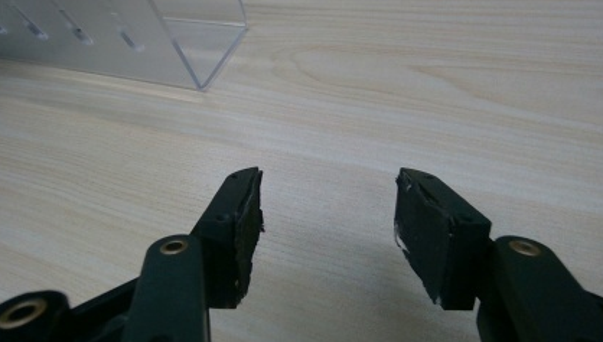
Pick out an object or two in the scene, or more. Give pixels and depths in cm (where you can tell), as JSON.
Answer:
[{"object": "clear plastic box", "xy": [175, 42]}, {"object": "table", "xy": [429, 91], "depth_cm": 17.0}]

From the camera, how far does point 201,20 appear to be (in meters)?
0.235

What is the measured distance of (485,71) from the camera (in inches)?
6.77

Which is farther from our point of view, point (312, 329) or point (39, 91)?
point (39, 91)

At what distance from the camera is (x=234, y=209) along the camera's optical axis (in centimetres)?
7.5

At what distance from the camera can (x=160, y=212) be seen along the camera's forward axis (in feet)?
0.505

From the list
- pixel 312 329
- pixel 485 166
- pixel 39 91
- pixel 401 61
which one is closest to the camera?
pixel 312 329

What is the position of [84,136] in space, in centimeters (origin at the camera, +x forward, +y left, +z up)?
(19.0, 13.3, 2.1)

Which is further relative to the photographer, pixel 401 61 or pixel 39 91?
pixel 39 91

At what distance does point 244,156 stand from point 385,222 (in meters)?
0.079

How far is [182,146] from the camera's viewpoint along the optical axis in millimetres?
175

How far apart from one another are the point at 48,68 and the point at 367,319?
0.278 m

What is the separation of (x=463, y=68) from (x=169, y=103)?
17.5cm

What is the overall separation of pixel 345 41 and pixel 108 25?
0.448 ft

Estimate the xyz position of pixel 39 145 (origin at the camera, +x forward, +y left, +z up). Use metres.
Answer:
(0.192, 0.162, 0.016)

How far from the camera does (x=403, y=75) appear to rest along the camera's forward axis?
0.179 meters

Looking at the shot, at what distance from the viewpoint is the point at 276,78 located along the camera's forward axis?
0.632 ft

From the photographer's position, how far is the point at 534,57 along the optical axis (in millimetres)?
172
